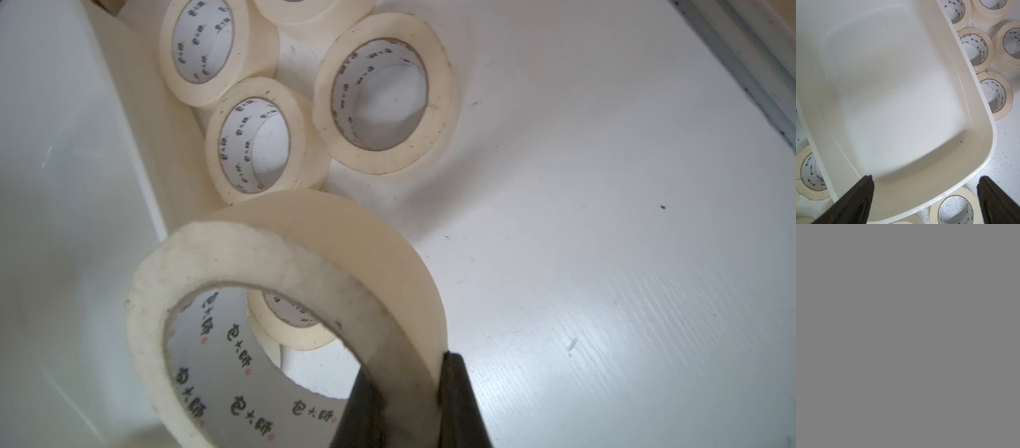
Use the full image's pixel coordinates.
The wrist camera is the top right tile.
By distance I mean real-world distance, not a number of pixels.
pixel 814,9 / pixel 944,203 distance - 19.9 inches
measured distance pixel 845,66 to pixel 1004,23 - 17.8 inches
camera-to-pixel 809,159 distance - 12.3 inches
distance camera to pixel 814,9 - 12.0 inches
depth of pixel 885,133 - 12.7 inches
